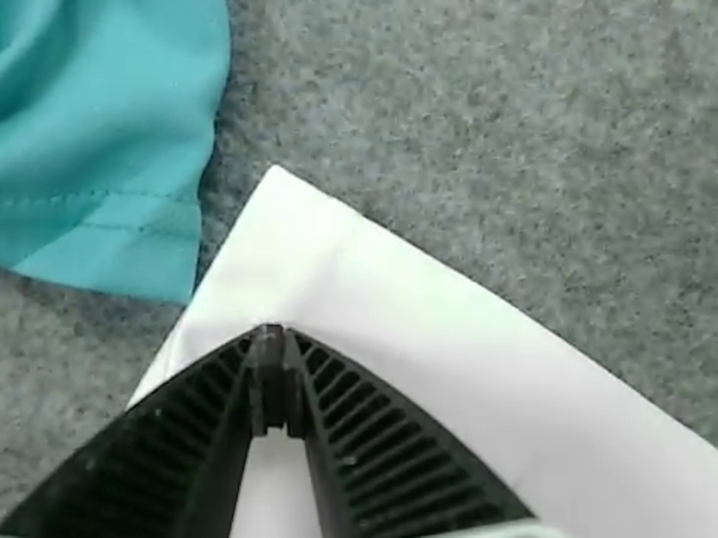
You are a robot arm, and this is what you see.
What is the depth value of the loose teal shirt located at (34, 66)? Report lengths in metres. Approximately 0.106 m.
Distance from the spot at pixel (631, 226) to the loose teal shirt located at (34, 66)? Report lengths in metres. Approximately 0.115 m.
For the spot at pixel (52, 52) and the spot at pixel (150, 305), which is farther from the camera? The spot at pixel (150, 305).
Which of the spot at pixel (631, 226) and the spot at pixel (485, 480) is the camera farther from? The spot at pixel (631, 226).
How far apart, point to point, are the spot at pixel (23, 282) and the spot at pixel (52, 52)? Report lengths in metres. Approximately 0.044 m.
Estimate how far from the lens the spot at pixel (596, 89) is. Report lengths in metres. Approximately 0.144 m.
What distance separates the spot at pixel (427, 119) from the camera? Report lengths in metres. Approximately 0.139 m.
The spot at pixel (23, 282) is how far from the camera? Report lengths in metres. Approximately 0.127 m.
